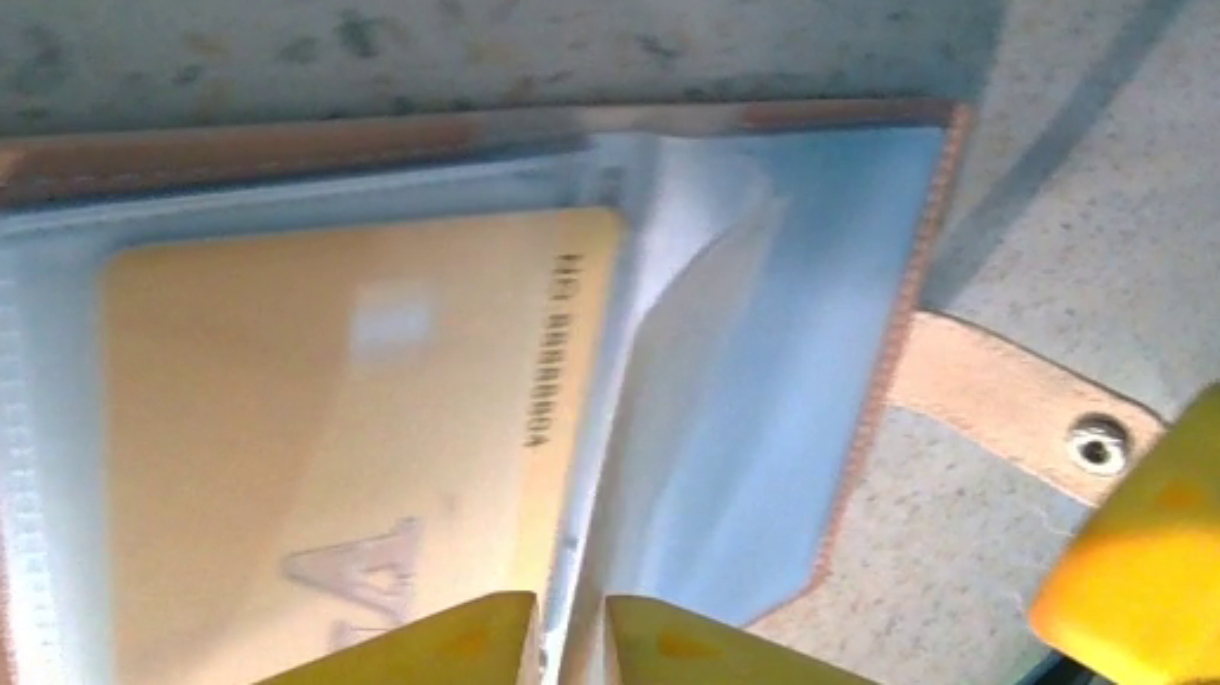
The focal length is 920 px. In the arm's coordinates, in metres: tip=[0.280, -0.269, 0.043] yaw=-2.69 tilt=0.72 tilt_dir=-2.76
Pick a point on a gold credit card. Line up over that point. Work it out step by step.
Gold credit card: pixel (346, 407)
Where the gripper would land: (418, 500)
Gap right in the image: about -0.007 m
Gap up in the image: about 0.017 m
Image right, in the arm's axes = (cos(yaw), sin(yaw)) = (cos(-2.69), sin(-2.69)) = (-0.900, -0.436)
Image up, in the arm's axes = (-sin(yaw), cos(yaw)) = (0.436, -0.900)
Move = gap right * image right + gap up * image up = -0.007 * (-0.900, -0.436) + 0.017 * (0.436, -0.900) = (0.014, -0.012) m
Target = tip + move = (0.280, -0.269) + (0.014, -0.012) = (0.294, -0.281) m
Length of the move = sqrt(0.014^2 + (-0.012)^2) = 0.018 m
Already lined up (within 0.02 m)? 0.018 < 0.02, so yes
